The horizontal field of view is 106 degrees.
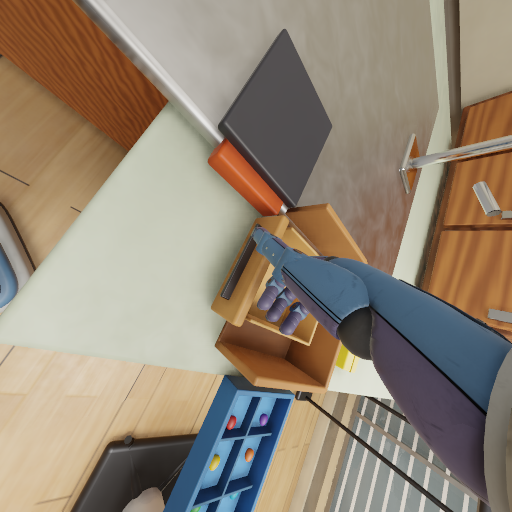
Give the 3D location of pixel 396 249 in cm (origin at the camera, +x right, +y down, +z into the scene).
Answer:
(48.2, -2.2, 65.2)

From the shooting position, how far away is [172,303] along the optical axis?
8.51 inches

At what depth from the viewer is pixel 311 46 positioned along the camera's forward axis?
0.960ft

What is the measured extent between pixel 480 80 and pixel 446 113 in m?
0.330

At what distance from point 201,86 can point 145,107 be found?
556mm

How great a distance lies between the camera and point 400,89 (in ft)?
1.772

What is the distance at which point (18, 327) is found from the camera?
0.477 feet

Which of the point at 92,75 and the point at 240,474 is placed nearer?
the point at 240,474

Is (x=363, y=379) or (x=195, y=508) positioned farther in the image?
(x=363, y=379)

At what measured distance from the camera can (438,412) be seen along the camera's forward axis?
0.157ft

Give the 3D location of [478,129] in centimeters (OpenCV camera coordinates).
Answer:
(125.1, -71.1, 106.9)

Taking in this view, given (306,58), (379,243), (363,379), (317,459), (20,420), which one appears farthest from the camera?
(317,459)

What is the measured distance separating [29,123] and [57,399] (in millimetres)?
1152

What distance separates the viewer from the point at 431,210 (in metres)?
1.046

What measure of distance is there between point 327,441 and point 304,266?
3.233 m

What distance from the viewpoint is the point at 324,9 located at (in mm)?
304

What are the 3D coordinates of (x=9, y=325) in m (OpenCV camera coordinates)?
(-0.185, 0.052, 0.142)

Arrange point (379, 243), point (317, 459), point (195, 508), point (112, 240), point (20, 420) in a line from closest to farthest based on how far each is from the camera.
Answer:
point (112, 240) < point (195, 508) < point (379, 243) < point (20, 420) < point (317, 459)

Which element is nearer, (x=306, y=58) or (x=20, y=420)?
(x=306, y=58)

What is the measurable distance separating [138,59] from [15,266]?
0.892 meters

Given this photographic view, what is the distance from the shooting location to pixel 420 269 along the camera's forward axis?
3.310 feet

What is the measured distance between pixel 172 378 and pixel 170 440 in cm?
36.0

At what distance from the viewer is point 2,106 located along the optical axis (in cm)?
68.4
